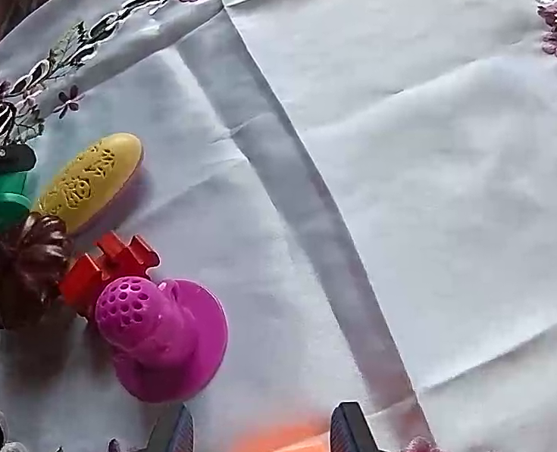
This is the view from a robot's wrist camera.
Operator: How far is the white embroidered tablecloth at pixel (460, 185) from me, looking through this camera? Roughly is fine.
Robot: I'd say 8 inches.
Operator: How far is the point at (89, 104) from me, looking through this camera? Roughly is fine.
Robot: I'd say 12 inches.
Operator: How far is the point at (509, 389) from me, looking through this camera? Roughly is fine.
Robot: I'd say 6 inches.
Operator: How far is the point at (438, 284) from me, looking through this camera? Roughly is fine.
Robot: I'd say 7 inches.
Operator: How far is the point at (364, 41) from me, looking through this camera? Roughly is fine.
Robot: I'd say 11 inches.
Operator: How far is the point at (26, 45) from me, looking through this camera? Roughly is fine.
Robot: I'd say 15 inches.
